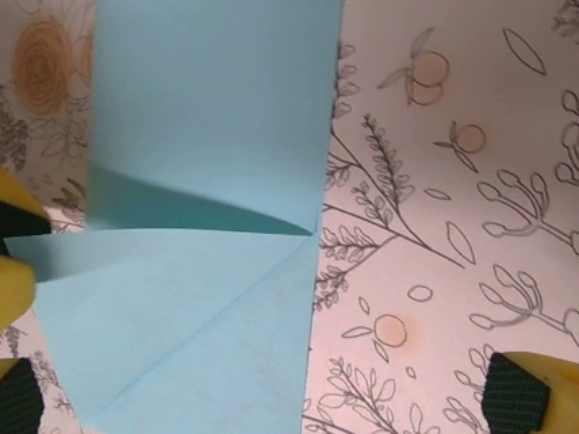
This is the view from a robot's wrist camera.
Pixel x=525, y=271 and the paper seen at x=213, y=58 are 109 mm apart.
Pixel x=114, y=143 and pixel x=62, y=277 sit about 52 mm from each other.
Looking through the camera, the paper seen at x=213, y=58 is about 166 mm away.
